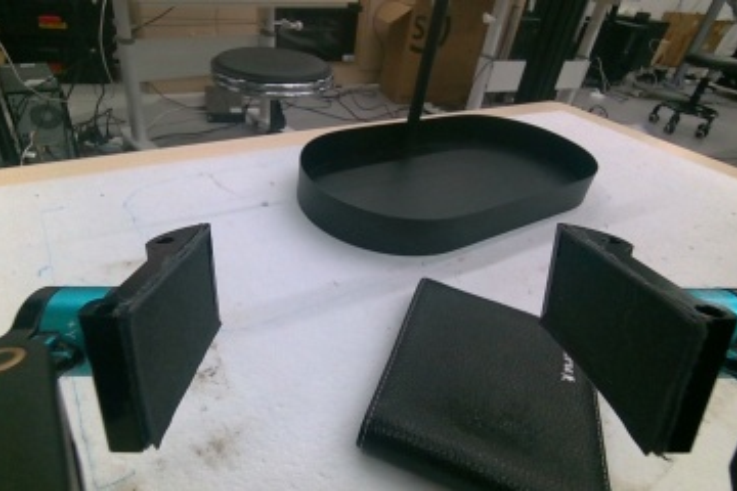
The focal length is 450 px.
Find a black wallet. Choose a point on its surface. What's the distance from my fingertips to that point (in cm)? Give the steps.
Where the fingertips would meet: pixel (379, 275), depth ≈ 11.4 cm
Black wallet: pixel (482, 416), depth ≈ 18.9 cm
Forward = object depth − fingertip depth = 18.9 − 11.4 = 7.5 cm
Right of the fingertips ≈ 5.0 cm
Down from the fingertips ≈ 6.6 cm
Total distance = √(forward² + right² + down²) = √(7.5² + 5.0² + 6.6²) = 11.2 cm
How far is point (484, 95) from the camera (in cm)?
227.1
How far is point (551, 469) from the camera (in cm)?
17.3
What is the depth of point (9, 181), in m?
0.33
